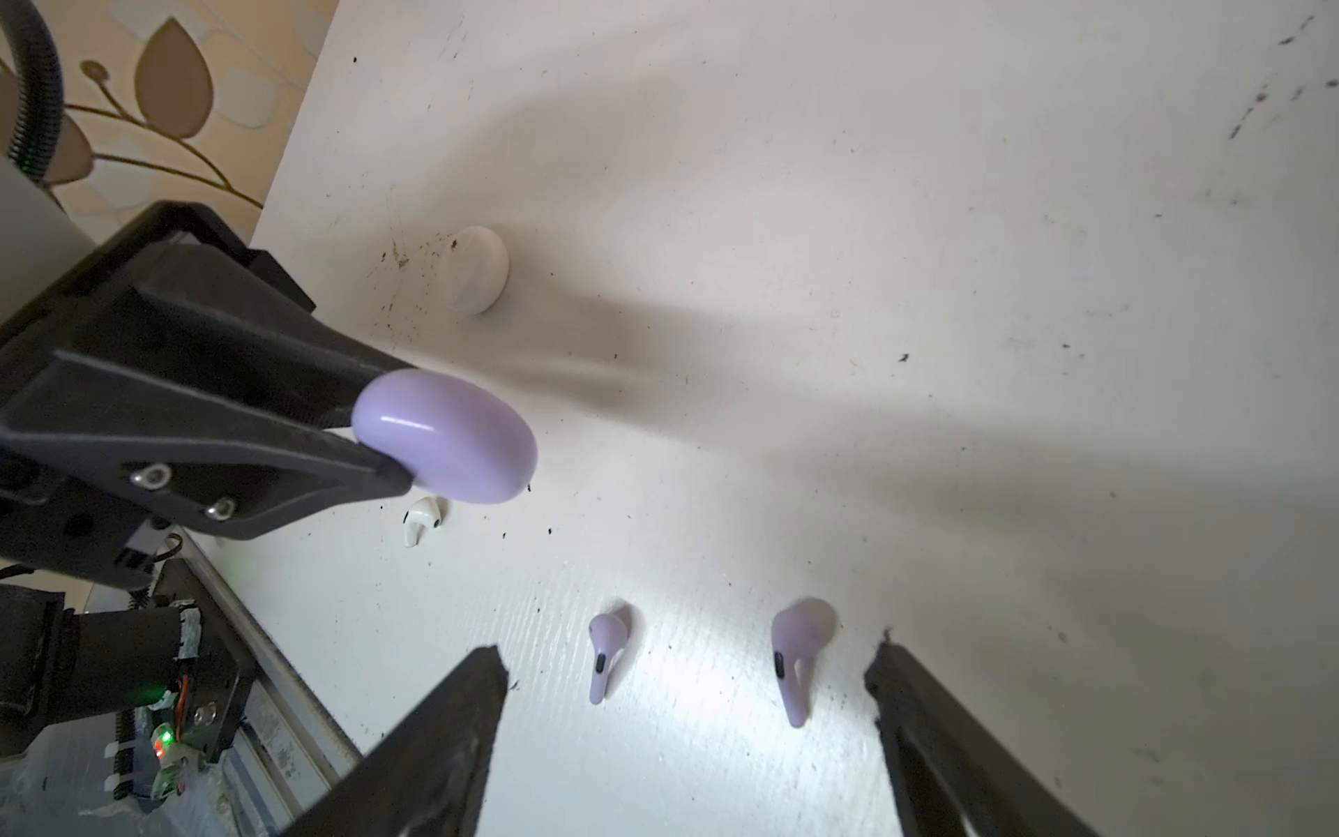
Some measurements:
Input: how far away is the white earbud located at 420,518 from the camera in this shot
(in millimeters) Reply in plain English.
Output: The distance between the lens and the white earbud located at 420,518 is 254 mm.
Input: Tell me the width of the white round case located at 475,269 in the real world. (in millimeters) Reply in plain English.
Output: In reality, the white round case located at 475,269 is 39 mm wide.
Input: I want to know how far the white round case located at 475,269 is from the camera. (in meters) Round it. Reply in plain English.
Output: The white round case located at 475,269 sits 0.27 m from the camera.
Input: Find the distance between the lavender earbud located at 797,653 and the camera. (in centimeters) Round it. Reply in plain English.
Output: The lavender earbud located at 797,653 sits 15 cm from the camera.
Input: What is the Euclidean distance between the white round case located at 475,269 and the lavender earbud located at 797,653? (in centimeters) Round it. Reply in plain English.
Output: Taking depth into account, the white round case located at 475,269 and the lavender earbud located at 797,653 are 24 cm apart.
